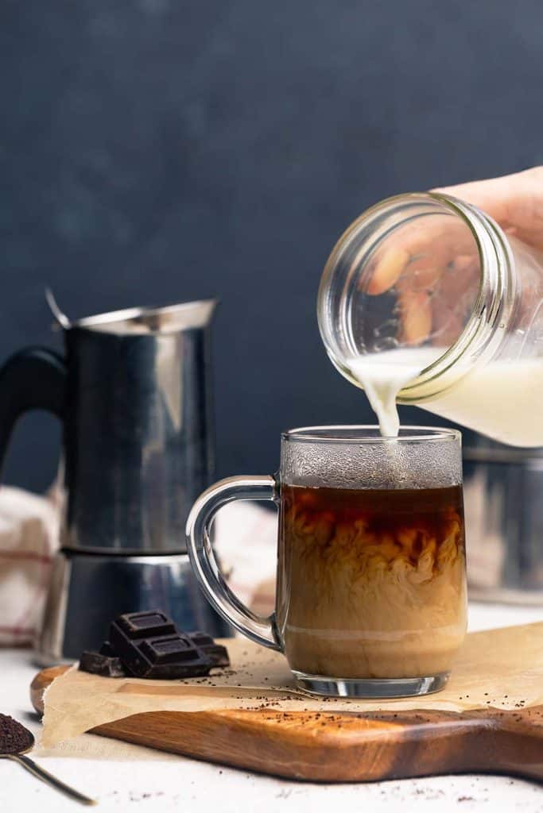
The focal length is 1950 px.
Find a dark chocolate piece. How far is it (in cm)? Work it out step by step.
Pixel: (157, 647)
Edge pixels: (110, 627), (208, 670)
Span in pixels = √((208 - 110)² + (670 - 627)²) = 107 px
Physical span ≈ 4.7 cm
Distance = focal length × physical span / span in pixels = 1950 × 4.7 / 107 = 85.7 cm
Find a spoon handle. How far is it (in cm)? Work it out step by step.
Pixel: (49, 779)
Edge pixels: (6, 753), (95, 804)
Span in pixels = √((95 - 6)² + (804 - 753)²) = 103 px
Physical span ≈ 3.8 cm
Distance = focal length × physical span / span in pixels = 1950 × 3.8 / 103 = 71.9 cm
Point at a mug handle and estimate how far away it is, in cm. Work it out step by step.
Pixel: (211, 564)
Edge pixels: (219, 481), (243, 634)
Span in pixels = √((243 - 219)² + (634 - 481)²) = 155 px
Physical span ≈ 6.6 cm
Distance = focal length × physical span / span in pixels = 1950 × 6.6 / 155 = 83.0 cm
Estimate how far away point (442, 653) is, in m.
0.800
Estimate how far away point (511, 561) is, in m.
1.115
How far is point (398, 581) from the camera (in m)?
0.790
